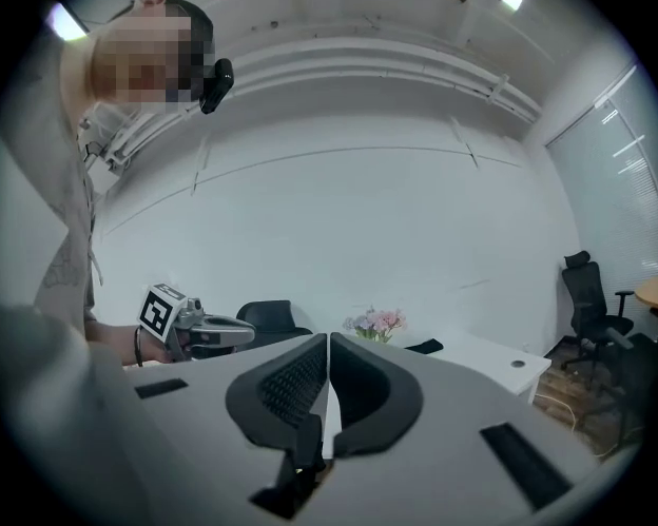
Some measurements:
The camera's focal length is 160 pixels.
closer to viewer pixel (205,318) vs pixel (431,147): Pixel (205,318).
pixel (194,186) depth: 106.8 cm.
foreground pick, pixel (211,249) vs pixel (357,324): Pixel (357,324).
pixel (442,182) compared to pixel (239,318), nearer: Pixel (239,318).
